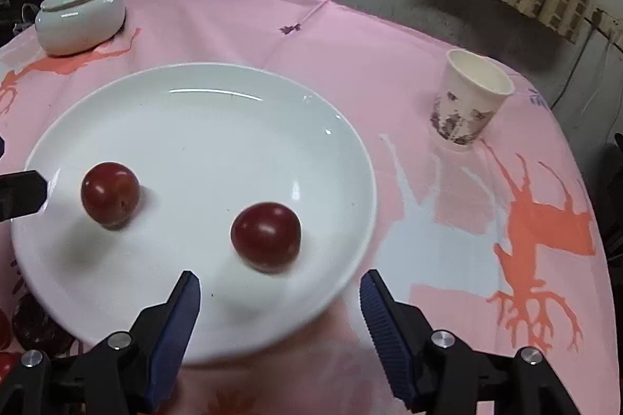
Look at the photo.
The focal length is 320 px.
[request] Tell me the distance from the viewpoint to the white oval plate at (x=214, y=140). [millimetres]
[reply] In this image, the depth of the white oval plate at (x=214, y=140) is roughly 256 mm.
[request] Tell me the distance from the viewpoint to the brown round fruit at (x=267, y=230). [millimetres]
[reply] In this image, the depth of the brown round fruit at (x=267, y=230) is roughly 167 mm.
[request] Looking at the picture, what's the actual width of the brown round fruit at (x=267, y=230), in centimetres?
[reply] The brown round fruit at (x=267, y=230) measures 3.8 cm across.
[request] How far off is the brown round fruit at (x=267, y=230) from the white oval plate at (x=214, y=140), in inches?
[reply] Measured in 3D, the distance from the white oval plate at (x=214, y=140) to the brown round fruit at (x=267, y=230) is 4.7 in.
